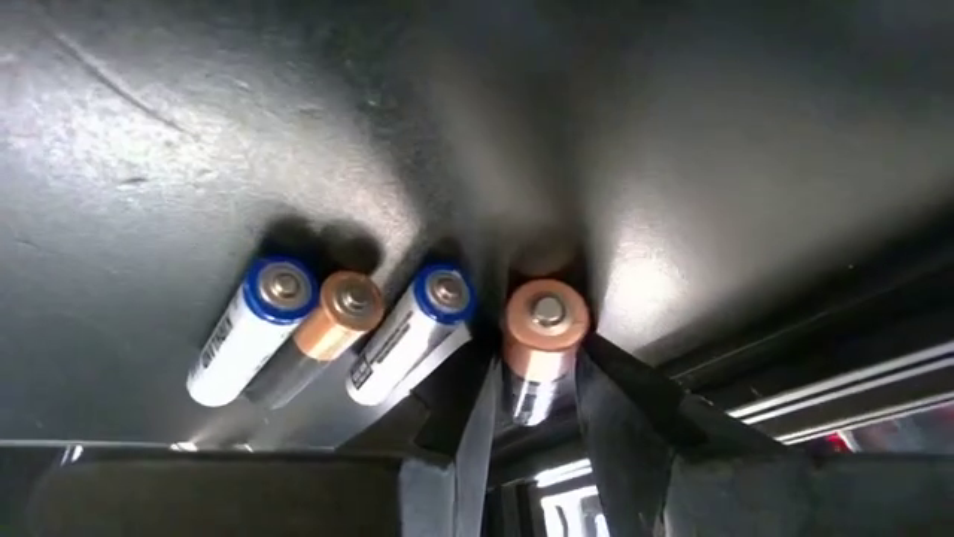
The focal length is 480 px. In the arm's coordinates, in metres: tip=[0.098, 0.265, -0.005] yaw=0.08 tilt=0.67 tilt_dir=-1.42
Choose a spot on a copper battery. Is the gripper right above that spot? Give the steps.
Copper battery: at (540, 336)
Where the gripper would land: (527, 354)
Gap right in the picture ≈ 0.000 m
Gap up in the picture ≈ 0.023 m
Picture right, in the arm's axes = (cos(yaw), sin(yaw)) = (cos(0.08), sin(0.08)) = (0.997, 0.080)
Picture up, in the arm's axes = (-sin(yaw), cos(yaw)) = (-0.080, 0.997)
Move = gap right × picture right + gap up × picture up = 0.000 × (0.997, 0.080) + 0.023 × (-0.080, 0.997) = (-0.002, 0.023) m
Goal = tip + move = (0.098, 0.265) + (-0.002, 0.023) = (0.096, 0.288) m
Length of the move = √((-0.002)² + 0.023²) = 0.023 m
Lined up (within 0.02 m)? 0.023 ≥ 0.02, so no
